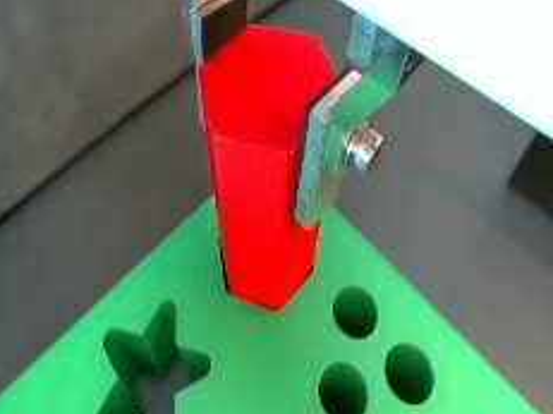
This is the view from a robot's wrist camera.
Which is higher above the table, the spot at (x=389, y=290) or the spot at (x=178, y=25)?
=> The spot at (x=389, y=290).
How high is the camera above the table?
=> Roughly 225 mm.
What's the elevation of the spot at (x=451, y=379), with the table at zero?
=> Roughly 48 mm.
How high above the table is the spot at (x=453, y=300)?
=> Roughly 0 mm.
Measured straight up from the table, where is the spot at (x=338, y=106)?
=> Roughly 149 mm.
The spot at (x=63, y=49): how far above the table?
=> Roughly 50 mm.
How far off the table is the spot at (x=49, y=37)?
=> Roughly 59 mm.
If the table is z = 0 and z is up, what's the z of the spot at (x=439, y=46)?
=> Roughly 178 mm.
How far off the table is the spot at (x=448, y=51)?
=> Roughly 178 mm.
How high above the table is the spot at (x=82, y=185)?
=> Roughly 0 mm.
